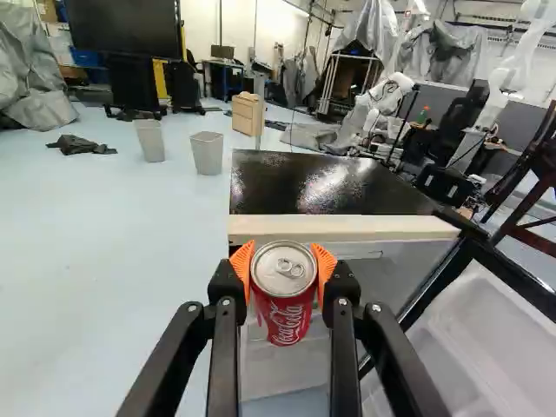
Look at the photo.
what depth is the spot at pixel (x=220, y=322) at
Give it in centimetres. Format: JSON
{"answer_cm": 11.4}
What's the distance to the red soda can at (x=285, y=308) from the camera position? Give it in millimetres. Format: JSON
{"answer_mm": 169}
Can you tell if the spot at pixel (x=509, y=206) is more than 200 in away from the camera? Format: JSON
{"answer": false}
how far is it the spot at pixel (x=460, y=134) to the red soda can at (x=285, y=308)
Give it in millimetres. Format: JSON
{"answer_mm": 2737}
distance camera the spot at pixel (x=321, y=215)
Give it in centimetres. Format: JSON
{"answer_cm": 38.1}
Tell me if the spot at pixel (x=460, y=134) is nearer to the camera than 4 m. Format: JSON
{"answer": true}
